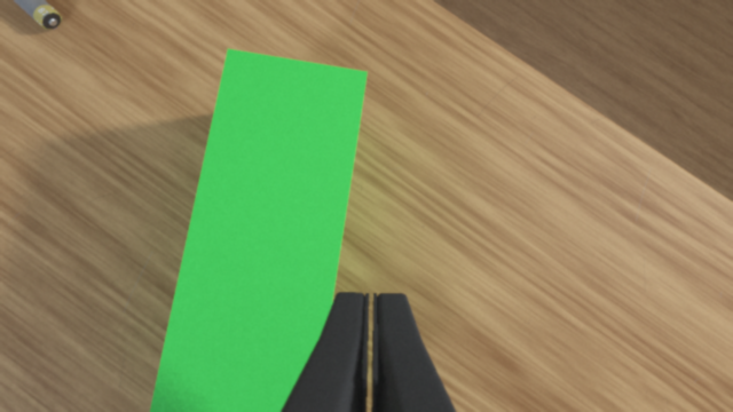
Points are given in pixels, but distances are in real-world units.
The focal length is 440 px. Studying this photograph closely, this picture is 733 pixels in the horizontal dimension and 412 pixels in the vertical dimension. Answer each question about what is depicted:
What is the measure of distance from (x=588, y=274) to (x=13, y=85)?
1.002 feet

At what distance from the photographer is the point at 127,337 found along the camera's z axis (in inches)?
8.03

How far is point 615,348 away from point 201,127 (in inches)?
9.27

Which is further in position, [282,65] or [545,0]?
[545,0]

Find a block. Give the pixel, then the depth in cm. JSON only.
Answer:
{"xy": [261, 235], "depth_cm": 15.7}

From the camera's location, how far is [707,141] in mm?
1210

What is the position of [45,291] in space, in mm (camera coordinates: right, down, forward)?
(-150, 40, 205)

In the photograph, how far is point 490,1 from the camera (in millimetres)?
1237

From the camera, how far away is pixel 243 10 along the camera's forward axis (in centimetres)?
23.4

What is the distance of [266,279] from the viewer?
15.5cm

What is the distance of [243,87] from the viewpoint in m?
0.166

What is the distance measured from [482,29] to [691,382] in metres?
1.172

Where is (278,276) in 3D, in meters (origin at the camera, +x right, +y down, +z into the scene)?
(-0.031, 0.025, 0.155)

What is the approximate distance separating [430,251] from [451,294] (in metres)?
0.024

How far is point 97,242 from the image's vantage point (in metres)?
0.210

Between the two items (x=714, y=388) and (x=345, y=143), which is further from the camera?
(x=714, y=388)

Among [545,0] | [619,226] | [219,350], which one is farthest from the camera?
[545,0]

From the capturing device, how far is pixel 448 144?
229 millimetres
